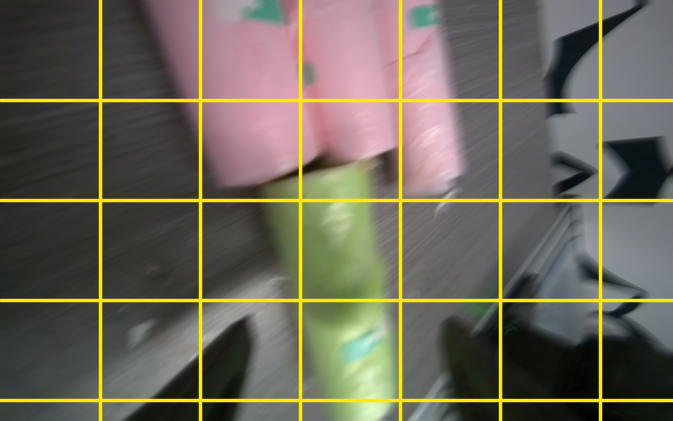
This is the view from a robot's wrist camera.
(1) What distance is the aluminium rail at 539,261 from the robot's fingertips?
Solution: 0.410 m.
